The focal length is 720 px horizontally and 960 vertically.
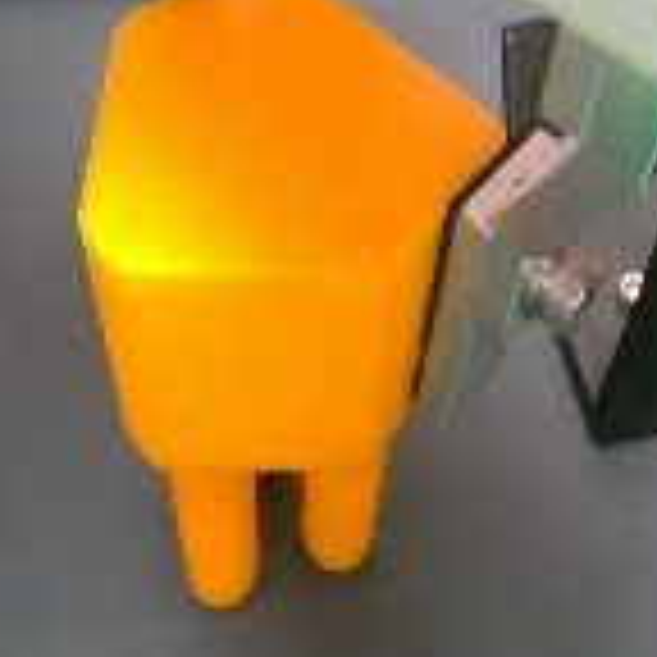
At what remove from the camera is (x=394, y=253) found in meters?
0.113

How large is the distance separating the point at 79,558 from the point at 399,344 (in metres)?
0.111

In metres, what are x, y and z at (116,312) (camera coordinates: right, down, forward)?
(-0.034, -0.002, 0.114)

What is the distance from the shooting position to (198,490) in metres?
0.151

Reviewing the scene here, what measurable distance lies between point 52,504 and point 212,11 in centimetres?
11.5

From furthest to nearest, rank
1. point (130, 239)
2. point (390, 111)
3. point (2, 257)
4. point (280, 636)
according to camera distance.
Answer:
1. point (2, 257)
2. point (280, 636)
3. point (390, 111)
4. point (130, 239)

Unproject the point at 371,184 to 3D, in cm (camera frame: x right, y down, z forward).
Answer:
(0.7, -1.8, 12.0)

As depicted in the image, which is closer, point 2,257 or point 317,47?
point 317,47

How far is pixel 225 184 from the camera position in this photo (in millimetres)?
116

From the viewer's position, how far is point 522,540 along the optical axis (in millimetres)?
193

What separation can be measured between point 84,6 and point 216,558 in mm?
234

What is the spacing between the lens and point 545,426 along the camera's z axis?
0.211 m

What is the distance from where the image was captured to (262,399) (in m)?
0.126

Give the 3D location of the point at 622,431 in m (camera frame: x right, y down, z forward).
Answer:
(0.082, 0.022, 0.205)

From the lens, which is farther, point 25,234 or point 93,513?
point 25,234

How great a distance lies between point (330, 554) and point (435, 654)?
3.2 cm

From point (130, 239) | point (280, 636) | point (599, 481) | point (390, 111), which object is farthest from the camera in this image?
point (599, 481)

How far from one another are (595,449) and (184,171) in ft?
0.465

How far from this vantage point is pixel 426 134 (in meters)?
0.128

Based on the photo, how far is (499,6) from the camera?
0.320m

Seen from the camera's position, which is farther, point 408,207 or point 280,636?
point 280,636

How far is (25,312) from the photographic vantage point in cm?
23.3

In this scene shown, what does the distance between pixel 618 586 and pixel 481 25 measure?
0.192m
